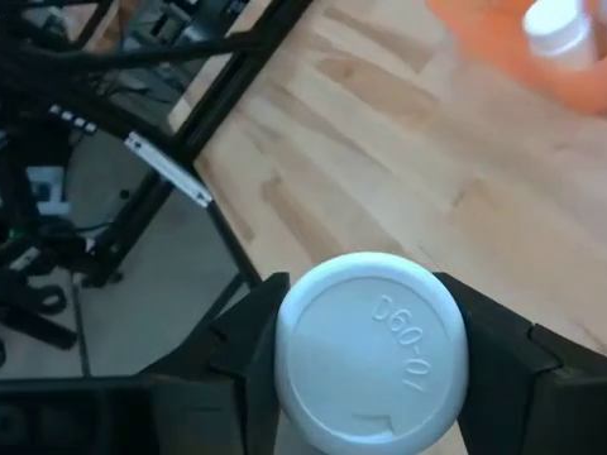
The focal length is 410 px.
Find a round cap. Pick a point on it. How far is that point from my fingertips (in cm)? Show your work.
Where the fingertips would meet: at (368, 296), depth ≈ 10.9 cm
Round cap: at (372, 351), depth ≈ 8.0 cm
Ahead = object depth - fingertip depth = 8.0 - 10.9 = -2.9 cm
Right of the fingertips ≈ -0.2 cm
Down from the fingertips ≈ 0.6 cm
Total distance = √(ahead² + right² + down²) = √((-2.9)² + (-0.2)² + 0.6²) = 3.0 cm
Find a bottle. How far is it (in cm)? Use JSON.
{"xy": [557, 24], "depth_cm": 28.4}
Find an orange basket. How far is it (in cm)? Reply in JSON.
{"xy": [591, 89], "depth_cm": 31.3}
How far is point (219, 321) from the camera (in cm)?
7.7
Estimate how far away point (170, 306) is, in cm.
205.3
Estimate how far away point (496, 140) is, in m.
0.36
